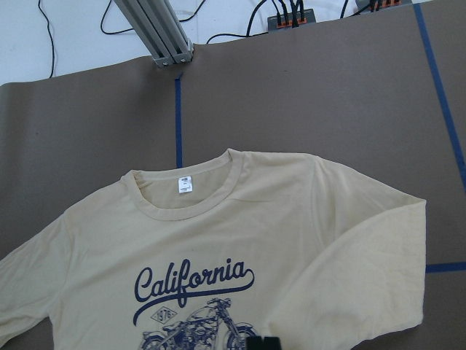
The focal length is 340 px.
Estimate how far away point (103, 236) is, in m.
0.53
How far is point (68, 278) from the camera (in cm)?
52.1
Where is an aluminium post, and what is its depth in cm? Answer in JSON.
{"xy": [156, 33], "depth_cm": 52.2}
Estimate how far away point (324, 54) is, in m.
0.54
